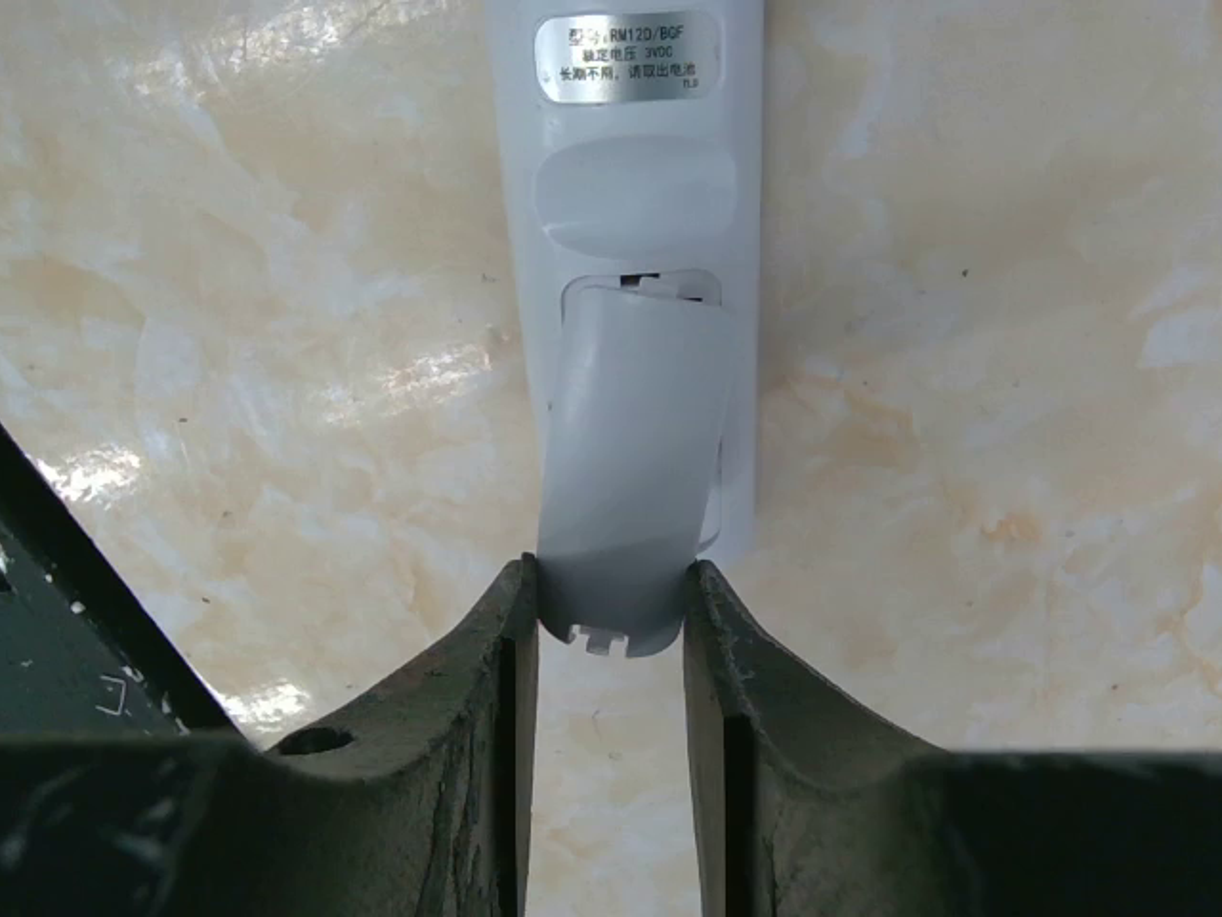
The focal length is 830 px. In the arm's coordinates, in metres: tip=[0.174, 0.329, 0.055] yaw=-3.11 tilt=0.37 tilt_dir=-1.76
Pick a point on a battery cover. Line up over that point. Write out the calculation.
Battery cover: pixel (631, 480)
Spot straight below the gripper: (616, 578)
Offset right in the picture ≈ 0.003 m
Offset up in the picture ≈ 0.024 m
Picture right, in the arm's axes = (cos(yaw), sin(yaw)) = (cos(-3.11), sin(-3.11)) = (-1.000, -0.032)
Picture up, in the arm's axes = (-sin(yaw), cos(yaw)) = (0.032, -1.000)
Move = offset right · picture right + offset up · picture up = 0.003 · (-1.000, -0.032) + 0.024 · (0.032, -1.000) = (-0.002, -0.024) m
Goal = tip + move = (0.174, 0.329) + (-0.002, -0.024) = (0.172, 0.305) m
Length of the move = √((-0.002)² + (-0.024)²) = 0.024 m
Lined up already (within 0.02 m)? 0.024 ≥ 0.02, so no
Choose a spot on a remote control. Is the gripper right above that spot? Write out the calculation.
Remote control: pixel (646, 191)
Spot straight below the gripper: (616, 578)
Offset right in the picture ≈ 0.007 m
Offset up in the picture ≈ 0.064 m
Picture right, in the arm's axes = (cos(yaw), sin(yaw)) = (cos(-3.11), sin(-3.11)) = (-1.000, -0.032)
Picture up, in the arm's axes = (-sin(yaw), cos(yaw)) = (0.032, -1.000)
Move = offset right · picture right + offset up · picture up = 0.007 · (-1.000, -0.032) + 0.064 · (0.032, -1.000) = (-0.005, -0.064) m
Goal = tip + move = (0.174, 0.329) + (-0.005, -0.064) = (0.169, 0.265) m
Length of the move = √((-0.005)² + (-0.064)²) = 0.064 m
Lined up (within 0.02 m)? 0.064 ≥ 0.02, so no
